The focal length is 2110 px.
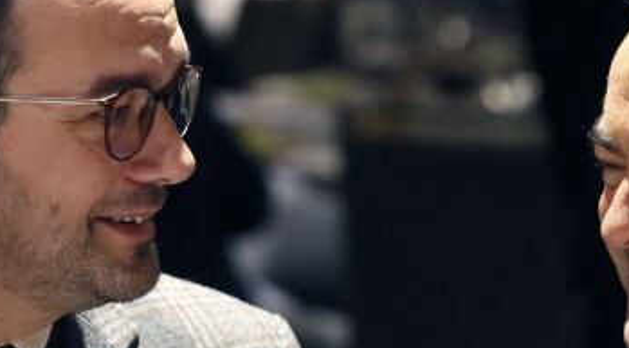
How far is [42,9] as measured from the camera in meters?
2.47

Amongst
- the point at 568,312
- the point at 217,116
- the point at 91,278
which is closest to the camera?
the point at 91,278

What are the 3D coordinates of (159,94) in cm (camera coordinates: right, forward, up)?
(-18, 253, 9)

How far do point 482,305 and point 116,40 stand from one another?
3.14 metres

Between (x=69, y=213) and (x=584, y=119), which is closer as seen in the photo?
(x=69, y=213)

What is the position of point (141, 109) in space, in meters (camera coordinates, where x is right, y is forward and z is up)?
(-0.21, 2.51, 0.08)

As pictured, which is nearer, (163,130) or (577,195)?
(163,130)

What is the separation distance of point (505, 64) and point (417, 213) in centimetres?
75

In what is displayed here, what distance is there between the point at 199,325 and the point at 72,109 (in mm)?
395

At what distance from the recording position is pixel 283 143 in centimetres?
681

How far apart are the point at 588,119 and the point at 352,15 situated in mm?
2359

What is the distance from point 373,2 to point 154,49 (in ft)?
13.8

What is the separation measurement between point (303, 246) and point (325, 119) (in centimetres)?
84

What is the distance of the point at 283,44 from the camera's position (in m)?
8.84

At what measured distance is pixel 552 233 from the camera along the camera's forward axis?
5.45 meters

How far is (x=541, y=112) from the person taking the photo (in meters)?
5.20

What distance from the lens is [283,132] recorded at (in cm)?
689

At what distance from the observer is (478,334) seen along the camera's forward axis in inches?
217

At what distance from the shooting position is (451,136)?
18.5 ft

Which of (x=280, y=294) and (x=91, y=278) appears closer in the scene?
(x=91, y=278)

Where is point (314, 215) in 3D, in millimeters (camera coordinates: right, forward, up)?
(0, 6298, -124)

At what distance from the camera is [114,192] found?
2499 millimetres

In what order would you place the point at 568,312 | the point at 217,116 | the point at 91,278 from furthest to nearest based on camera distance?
1. the point at 568,312
2. the point at 217,116
3. the point at 91,278
